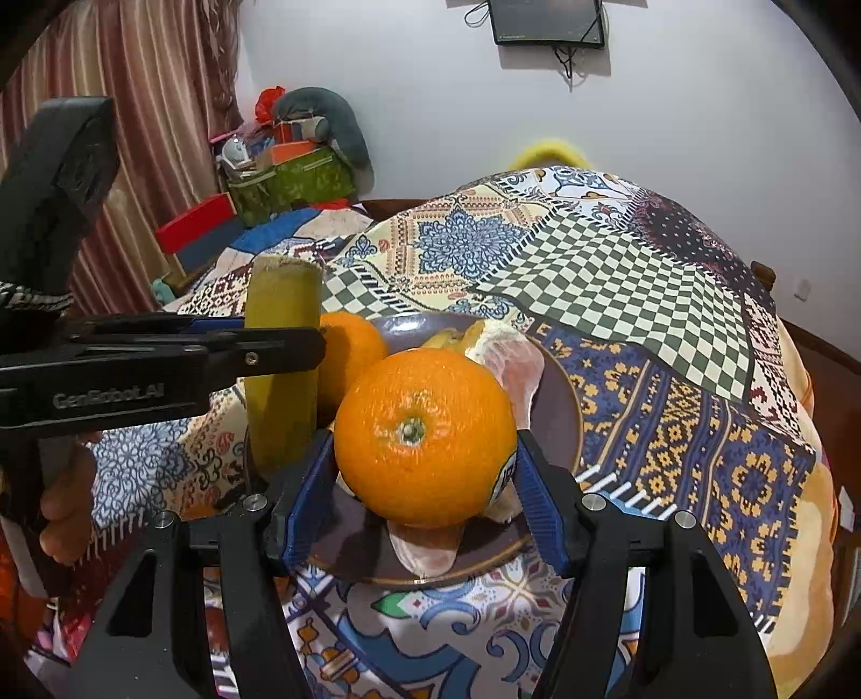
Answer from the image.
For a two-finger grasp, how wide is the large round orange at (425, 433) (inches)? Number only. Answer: 2.2
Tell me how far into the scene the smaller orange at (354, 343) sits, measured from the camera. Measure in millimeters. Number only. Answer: 179
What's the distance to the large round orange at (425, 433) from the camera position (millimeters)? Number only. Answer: 91
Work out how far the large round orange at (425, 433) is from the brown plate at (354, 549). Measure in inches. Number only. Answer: 3.1
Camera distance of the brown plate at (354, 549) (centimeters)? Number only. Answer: 12.7
